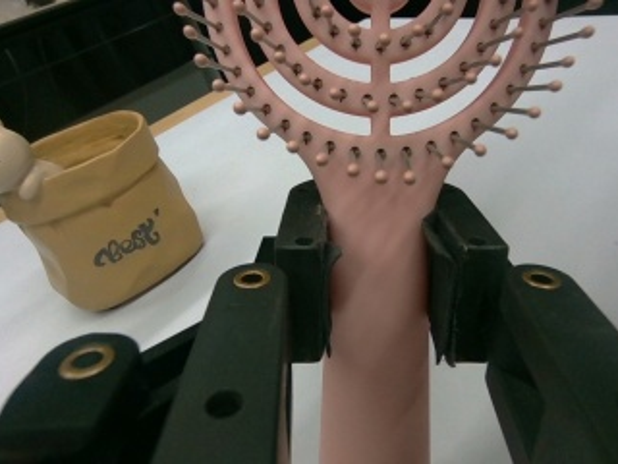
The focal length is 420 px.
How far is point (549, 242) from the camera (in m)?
0.193
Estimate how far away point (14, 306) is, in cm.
25.1
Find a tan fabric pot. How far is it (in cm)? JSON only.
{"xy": [109, 223], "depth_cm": 20.1}
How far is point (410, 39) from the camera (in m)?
0.087
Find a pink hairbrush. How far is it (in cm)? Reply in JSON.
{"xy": [377, 169], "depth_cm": 8.9}
